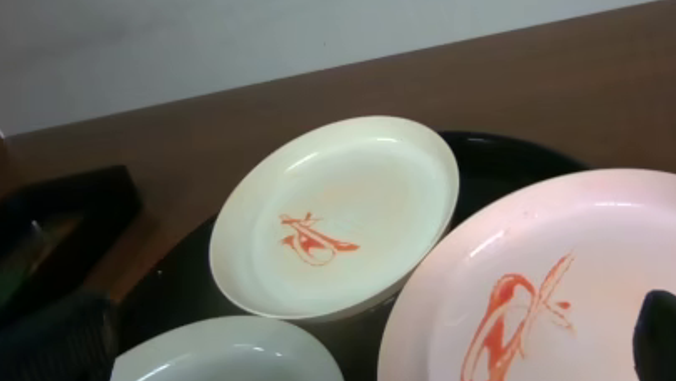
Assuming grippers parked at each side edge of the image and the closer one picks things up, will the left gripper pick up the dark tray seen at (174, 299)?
Yes
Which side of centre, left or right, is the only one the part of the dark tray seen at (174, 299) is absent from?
Right
